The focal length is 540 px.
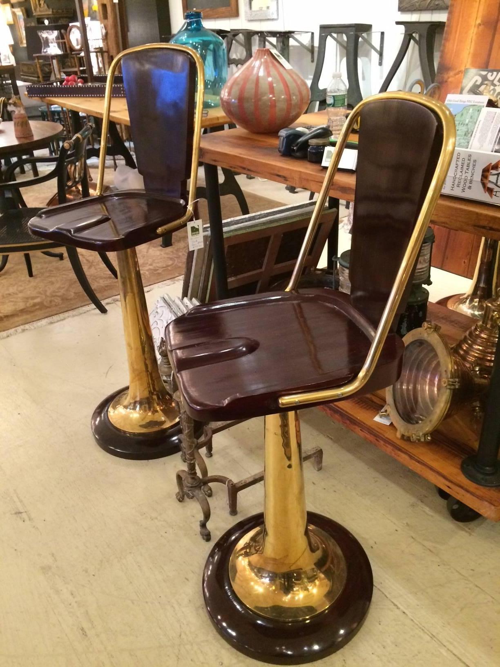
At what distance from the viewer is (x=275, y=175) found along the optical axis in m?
1.45

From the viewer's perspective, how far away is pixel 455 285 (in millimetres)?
2783

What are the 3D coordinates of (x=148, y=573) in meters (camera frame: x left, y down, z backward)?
(0.26, 0.62, -1.39)

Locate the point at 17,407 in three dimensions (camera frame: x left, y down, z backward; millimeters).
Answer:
(887, 283, -2051)

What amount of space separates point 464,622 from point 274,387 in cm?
81

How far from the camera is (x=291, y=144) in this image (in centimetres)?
151

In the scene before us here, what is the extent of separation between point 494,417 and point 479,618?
46 cm

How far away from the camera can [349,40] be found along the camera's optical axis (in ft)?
13.7

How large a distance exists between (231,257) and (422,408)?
0.95 metres

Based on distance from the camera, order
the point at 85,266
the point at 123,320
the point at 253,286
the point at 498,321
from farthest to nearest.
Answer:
the point at 85,266 → the point at 253,286 → the point at 123,320 → the point at 498,321

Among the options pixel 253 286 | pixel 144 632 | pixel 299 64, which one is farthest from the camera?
pixel 299 64

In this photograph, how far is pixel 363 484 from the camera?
163cm

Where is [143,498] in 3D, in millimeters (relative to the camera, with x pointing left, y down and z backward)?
(321, 497, -1621)

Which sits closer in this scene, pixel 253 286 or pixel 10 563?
pixel 10 563

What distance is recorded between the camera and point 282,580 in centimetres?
121

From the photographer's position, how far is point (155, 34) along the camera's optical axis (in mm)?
6484

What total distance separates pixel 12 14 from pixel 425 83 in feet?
27.3

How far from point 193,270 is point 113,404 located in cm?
60

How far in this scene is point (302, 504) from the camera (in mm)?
1182

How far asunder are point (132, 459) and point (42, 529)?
1.13 ft

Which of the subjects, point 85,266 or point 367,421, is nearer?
point 367,421

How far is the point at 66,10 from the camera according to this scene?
758 cm

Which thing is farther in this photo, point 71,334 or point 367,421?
point 71,334
